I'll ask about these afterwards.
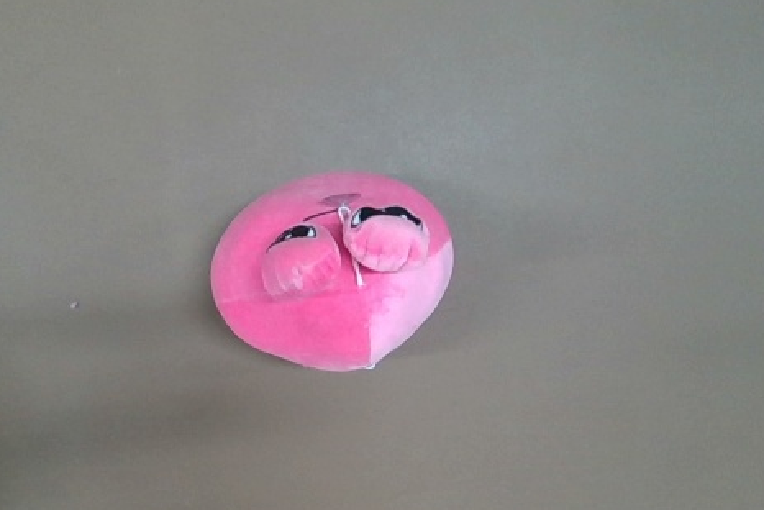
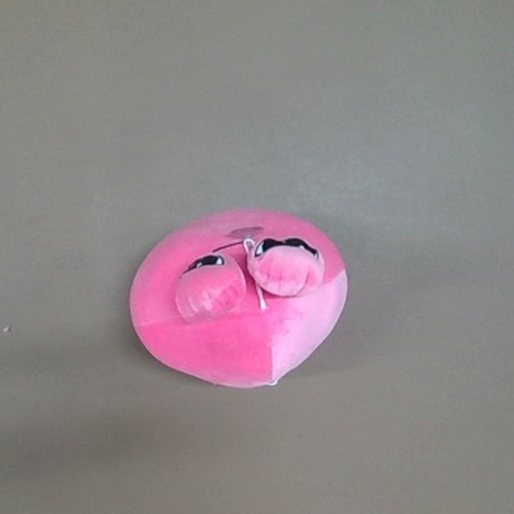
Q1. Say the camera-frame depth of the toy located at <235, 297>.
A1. about 0.40 m

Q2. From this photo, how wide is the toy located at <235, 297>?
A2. about 0.16 m

